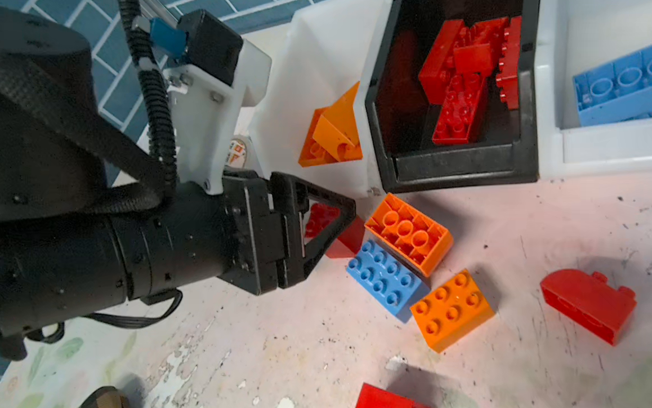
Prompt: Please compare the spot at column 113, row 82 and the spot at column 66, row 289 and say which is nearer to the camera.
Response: The spot at column 66, row 289 is closer to the camera.

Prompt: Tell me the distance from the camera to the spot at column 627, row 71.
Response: Roughly 22.0 cm.

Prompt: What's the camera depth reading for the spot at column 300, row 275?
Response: Approximately 24.5 cm.

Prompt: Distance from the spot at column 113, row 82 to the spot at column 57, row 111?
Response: Straight line: 65.4 cm.

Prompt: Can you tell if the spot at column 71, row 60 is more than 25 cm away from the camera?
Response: no

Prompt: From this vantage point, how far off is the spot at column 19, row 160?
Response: Looks like 16.3 cm.

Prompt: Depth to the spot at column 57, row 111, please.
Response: Its depth is about 16.1 cm.

